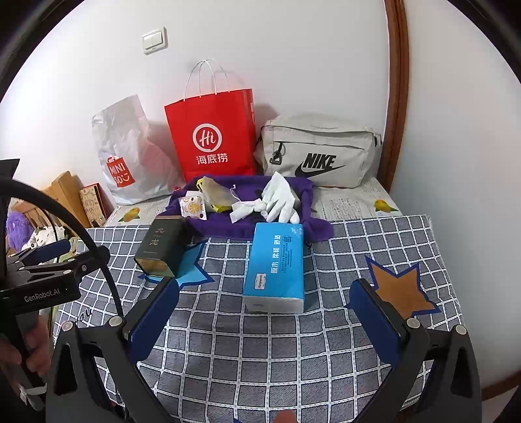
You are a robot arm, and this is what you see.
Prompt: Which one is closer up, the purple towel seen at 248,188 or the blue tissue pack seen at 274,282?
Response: The blue tissue pack.

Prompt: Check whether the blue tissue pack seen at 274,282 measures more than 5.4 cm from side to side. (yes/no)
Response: Yes.

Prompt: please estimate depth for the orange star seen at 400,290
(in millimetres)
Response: 295 mm.

